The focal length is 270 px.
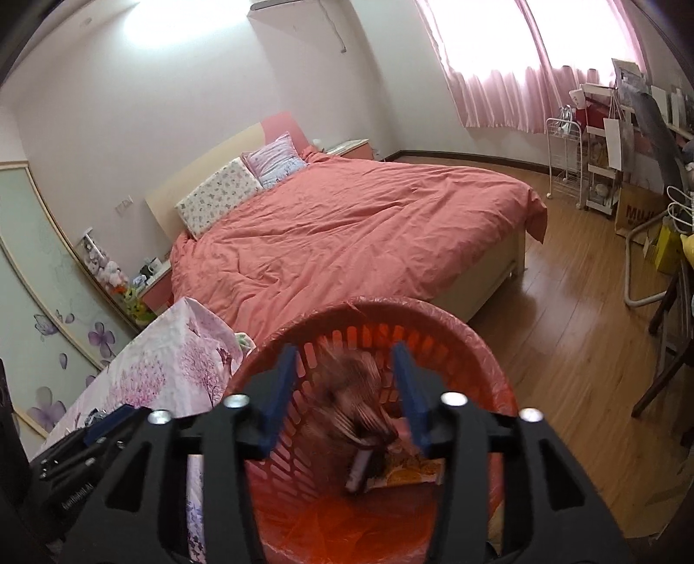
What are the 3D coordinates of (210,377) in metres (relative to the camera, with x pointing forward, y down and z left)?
(0.325, 0.131, 0.191)

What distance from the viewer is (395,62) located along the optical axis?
188.2cm

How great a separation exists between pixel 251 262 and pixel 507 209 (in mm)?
965

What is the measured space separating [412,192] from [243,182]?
4.564ft

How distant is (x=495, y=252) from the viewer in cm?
83.3

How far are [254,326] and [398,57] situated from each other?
2593mm

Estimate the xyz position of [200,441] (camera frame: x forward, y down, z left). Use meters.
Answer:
(0.063, 0.049, 0.045)

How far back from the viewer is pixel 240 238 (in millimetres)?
1356

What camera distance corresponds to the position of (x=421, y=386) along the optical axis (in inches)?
3.44

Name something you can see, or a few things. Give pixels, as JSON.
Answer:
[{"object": "brown woven cloth", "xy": [356, 404]}]

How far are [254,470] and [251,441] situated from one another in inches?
8.46

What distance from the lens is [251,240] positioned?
1258mm

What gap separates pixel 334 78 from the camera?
204.2 centimetres

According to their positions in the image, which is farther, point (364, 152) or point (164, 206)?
point (364, 152)

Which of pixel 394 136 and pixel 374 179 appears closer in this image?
pixel 374 179

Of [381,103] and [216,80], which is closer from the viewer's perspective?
[216,80]

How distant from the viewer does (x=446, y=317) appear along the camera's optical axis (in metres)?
0.217

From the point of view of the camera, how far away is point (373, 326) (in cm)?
28.6
